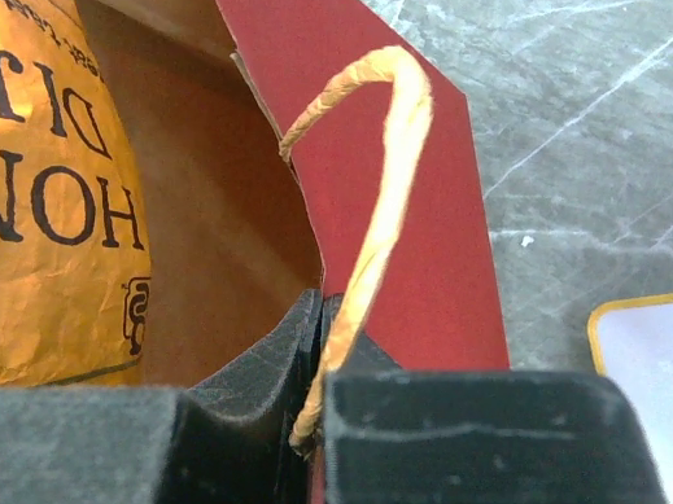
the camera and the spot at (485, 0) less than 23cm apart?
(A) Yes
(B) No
B
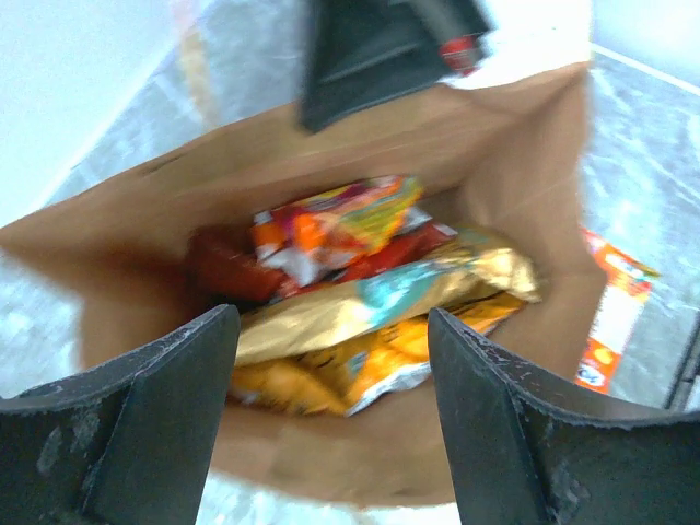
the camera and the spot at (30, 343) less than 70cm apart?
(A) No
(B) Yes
B
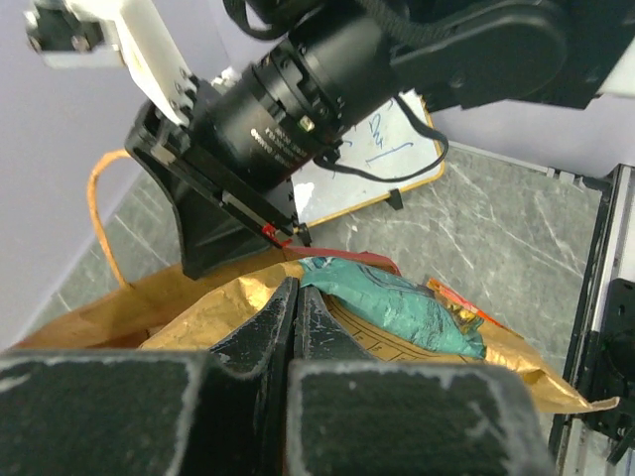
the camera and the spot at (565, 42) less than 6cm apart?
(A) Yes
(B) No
B
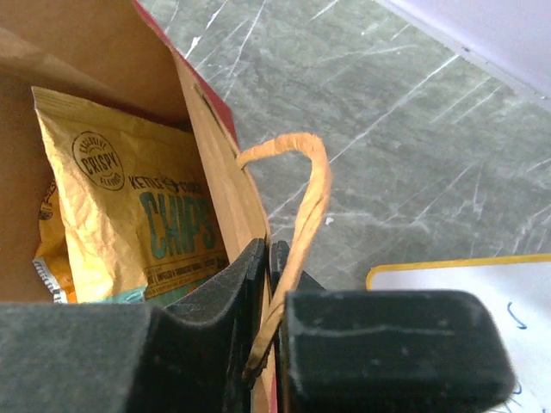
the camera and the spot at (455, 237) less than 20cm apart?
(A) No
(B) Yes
A
